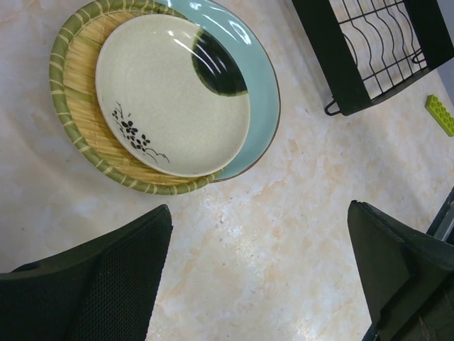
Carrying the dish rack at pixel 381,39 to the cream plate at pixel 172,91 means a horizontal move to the left in the frame.
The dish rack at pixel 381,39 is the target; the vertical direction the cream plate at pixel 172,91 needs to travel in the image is up.
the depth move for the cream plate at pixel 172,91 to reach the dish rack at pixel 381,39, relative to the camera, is farther
